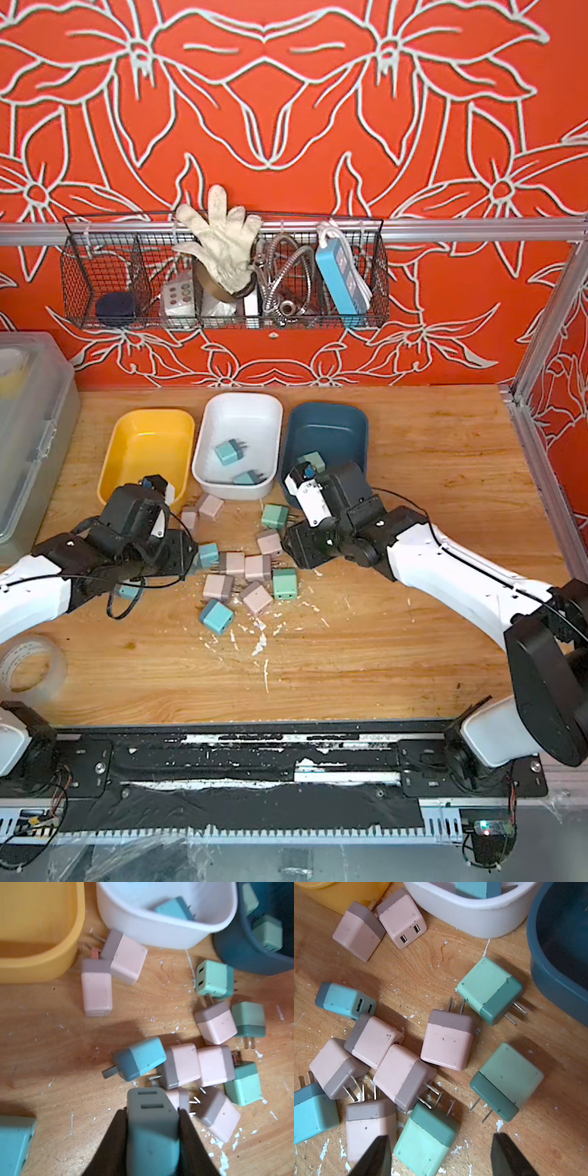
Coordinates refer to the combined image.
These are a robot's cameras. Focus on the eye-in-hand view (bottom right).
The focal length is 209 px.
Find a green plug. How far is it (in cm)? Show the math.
Location: (423, 1145)
Endpoints: (402, 1131), (447, 1153)
Apparent size = sqrt((447 - 402)**2 + (1153 - 1131)**2) = 50 px
True size ~ 4.1 cm
Distance from the camera = focal length * true size / apparent size = 209 * 4.1 / 50 = 17.1 cm
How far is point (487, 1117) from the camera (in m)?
0.188
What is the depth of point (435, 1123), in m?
0.171
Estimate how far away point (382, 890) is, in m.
0.259
